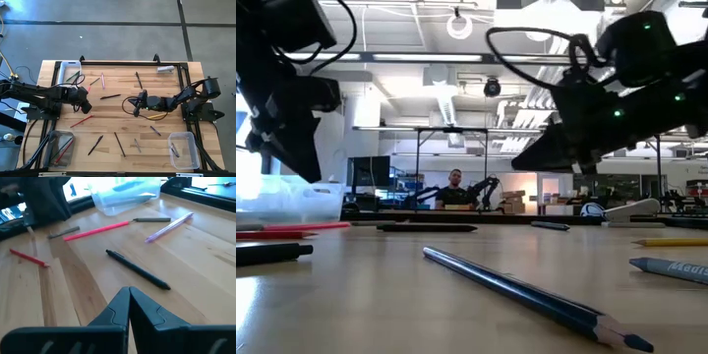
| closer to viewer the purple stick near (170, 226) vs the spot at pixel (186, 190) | purple stick near (170, 226) |
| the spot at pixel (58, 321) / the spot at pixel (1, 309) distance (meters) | 0.11 |
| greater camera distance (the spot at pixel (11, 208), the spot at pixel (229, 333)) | spot at pixel (11, 208) |
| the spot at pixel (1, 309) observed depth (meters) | 0.25 |
